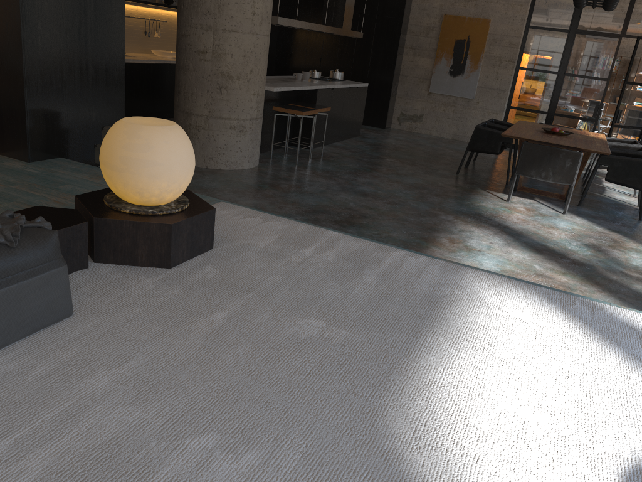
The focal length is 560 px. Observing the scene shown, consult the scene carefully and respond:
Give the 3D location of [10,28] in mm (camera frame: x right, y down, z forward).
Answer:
(-2178, -1488, 3898)

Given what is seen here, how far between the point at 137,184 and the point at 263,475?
1603 mm

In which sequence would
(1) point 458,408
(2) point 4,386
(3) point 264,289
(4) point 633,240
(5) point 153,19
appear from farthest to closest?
(5) point 153,19, (4) point 633,240, (3) point 264,289, (1) point 458,408, (2) point 4,386

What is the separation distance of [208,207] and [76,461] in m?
1.64

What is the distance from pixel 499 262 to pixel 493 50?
7367 millimetres

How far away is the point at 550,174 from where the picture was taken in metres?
6.66

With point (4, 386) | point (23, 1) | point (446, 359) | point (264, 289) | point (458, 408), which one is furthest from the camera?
point (23, 1)

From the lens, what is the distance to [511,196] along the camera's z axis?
7195 millimetres

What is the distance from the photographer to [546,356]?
2359 millimetres

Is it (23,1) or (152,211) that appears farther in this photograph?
(23,1)

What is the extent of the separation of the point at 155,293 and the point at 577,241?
465 centimetres

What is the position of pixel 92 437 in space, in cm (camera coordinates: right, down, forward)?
(-65, 56, 157)

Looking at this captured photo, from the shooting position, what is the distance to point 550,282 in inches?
176

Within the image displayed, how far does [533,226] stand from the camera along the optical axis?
5992 millimetres

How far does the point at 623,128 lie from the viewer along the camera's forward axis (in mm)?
10121

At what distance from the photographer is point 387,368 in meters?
2.11

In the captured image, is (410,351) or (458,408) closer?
(458,408)

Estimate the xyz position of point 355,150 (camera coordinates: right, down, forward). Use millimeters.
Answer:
(555, -1435, 8868)

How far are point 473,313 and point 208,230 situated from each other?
1.41 metres

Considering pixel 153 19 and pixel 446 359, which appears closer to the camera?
pixel 446 359

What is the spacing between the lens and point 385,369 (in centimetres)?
210

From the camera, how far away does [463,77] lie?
1111cm

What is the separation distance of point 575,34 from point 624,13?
32.7 inches
